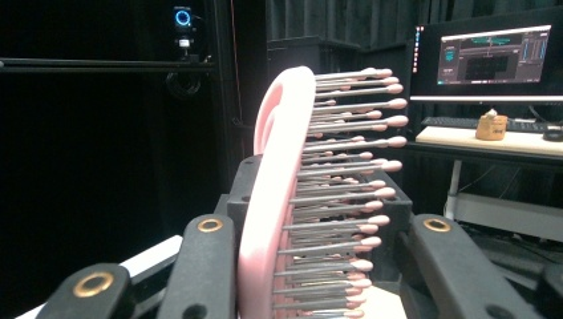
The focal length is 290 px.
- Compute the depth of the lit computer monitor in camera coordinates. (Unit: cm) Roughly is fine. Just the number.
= 125
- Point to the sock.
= not found
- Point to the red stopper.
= no red stopper in view
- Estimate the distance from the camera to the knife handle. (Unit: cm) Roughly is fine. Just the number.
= not in frame
